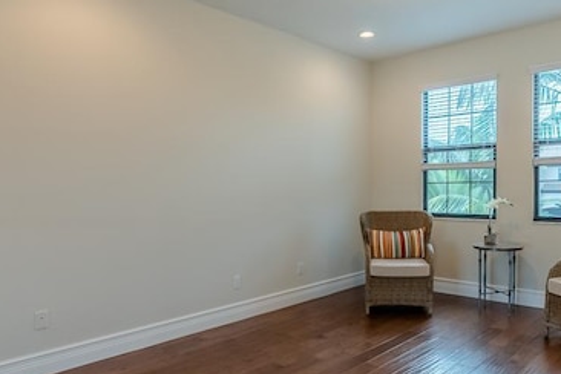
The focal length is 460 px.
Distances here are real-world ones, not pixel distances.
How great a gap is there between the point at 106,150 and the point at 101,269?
33.2 inches

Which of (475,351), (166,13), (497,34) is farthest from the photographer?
(497,34)

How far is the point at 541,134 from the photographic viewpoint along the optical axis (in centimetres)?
422

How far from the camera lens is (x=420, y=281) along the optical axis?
13.8ft

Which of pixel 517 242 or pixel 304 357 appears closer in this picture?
pixel 304 357

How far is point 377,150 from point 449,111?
1.03 meters

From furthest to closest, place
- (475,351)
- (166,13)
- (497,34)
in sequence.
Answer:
(497,34)
(166,13)
(475,351)

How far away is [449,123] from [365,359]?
2.93 meters

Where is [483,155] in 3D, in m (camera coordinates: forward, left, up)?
(4.68, -2.15, 0.33)

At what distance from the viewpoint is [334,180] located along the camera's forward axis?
17.1 ft

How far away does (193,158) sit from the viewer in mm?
3952

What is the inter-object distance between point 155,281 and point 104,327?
0.47 meters

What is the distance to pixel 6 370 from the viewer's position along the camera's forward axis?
301 centimetres

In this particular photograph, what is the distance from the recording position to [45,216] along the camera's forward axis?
3178 millimetres

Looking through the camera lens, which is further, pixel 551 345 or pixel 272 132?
pixel 272 132

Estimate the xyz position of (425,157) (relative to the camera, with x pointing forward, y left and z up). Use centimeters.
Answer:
(518, -168, 34)

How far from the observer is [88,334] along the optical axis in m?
3.36

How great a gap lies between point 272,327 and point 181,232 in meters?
1.12

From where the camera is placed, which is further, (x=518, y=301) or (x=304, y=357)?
(x=518, y=301)

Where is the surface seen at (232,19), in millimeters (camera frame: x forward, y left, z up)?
(4255, 417, 1514)

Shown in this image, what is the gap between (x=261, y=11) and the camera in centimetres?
418

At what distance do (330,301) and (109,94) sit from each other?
289 centimetres

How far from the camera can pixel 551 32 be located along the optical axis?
4132 mm
